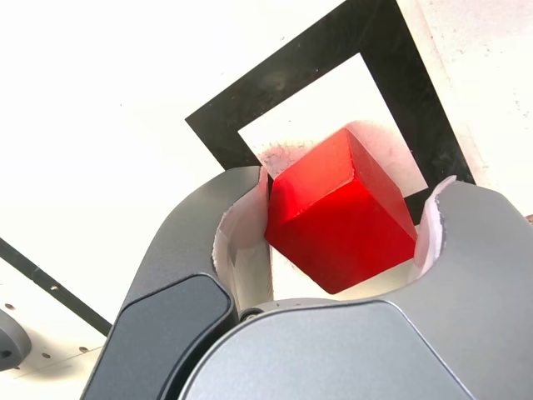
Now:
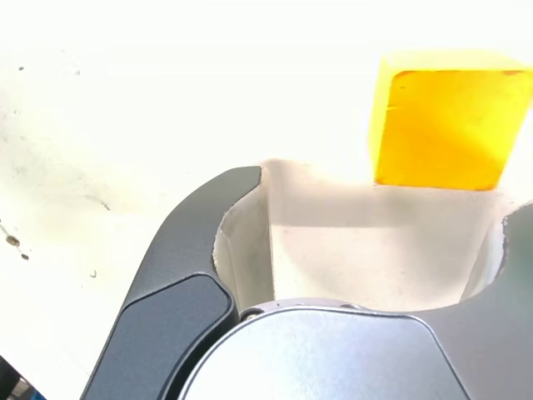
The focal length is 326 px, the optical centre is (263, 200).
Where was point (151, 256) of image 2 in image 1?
on the gripper
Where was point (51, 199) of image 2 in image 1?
out of view
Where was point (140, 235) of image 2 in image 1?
out of view
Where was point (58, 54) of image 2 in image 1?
hidden
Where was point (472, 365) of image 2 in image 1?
on the gripper
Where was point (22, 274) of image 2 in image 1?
out of view
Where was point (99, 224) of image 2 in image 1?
out of view
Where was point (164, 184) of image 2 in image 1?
out of view
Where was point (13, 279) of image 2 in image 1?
out of view
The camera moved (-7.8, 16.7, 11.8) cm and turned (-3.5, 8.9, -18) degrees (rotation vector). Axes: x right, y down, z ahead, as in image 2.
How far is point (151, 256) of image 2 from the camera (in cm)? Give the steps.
Same point in image 1: it moves with the camera, so can't triangulate
Estimated depth ~ 8.1 cm
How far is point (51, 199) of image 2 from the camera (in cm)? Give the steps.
Same point in image 1: out of view, so can't triangulate
Estimated depth ~ 21.6 cm
